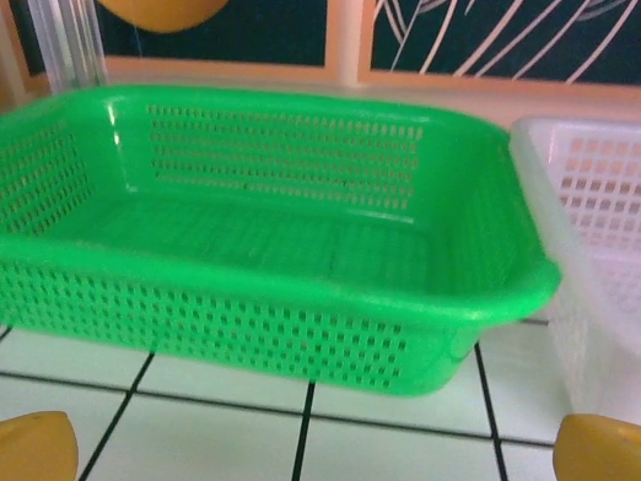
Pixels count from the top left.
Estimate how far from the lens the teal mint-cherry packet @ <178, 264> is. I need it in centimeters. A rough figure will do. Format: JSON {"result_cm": null}
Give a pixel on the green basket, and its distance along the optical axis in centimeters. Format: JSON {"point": [247, 241], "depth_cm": 40}
